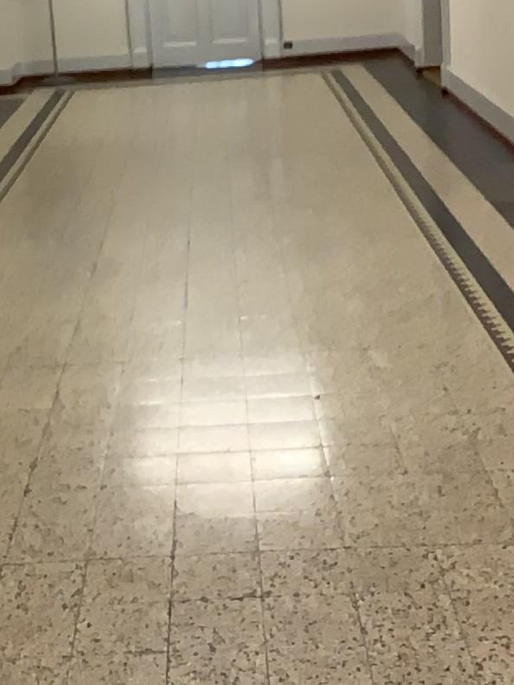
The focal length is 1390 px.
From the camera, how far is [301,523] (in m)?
3.50

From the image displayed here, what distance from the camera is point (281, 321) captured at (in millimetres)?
4993

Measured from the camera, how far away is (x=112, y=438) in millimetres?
4047

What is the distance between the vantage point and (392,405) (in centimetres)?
421

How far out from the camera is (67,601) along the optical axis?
317cm

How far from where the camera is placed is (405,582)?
3.21 metres

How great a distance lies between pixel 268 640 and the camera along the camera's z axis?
3000mm

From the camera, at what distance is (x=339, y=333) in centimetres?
484
